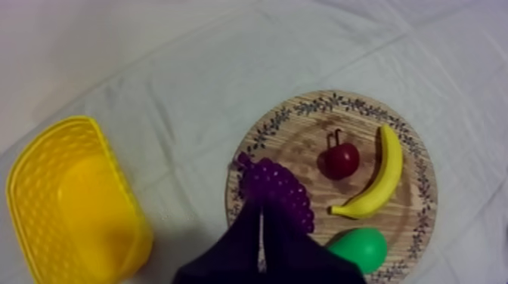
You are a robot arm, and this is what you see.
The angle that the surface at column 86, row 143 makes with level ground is 82°.
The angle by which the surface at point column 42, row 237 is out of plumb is 7°.
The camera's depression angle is 72°.
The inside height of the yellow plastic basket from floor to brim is 0.11 m.
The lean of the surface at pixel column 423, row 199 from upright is 82°.
